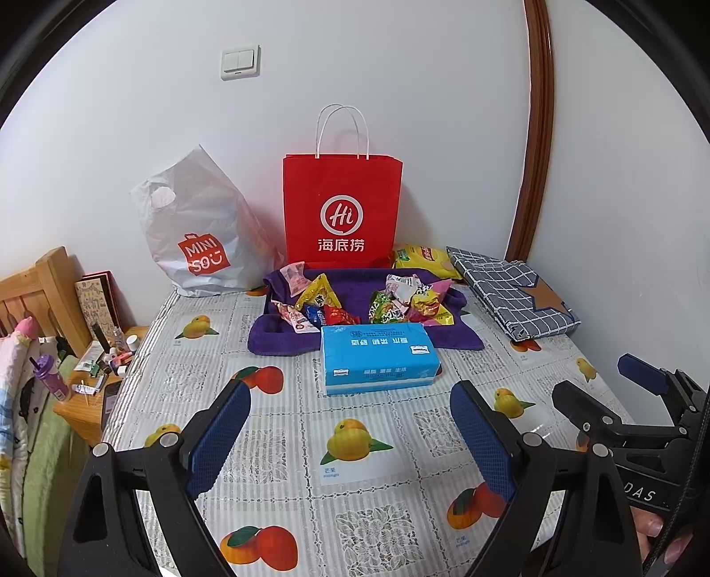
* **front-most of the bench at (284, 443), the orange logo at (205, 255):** the bench
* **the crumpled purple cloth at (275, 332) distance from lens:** 17 in
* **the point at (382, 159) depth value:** 18 in
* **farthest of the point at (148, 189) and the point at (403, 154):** the point at (403, 154)
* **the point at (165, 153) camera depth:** 18 in
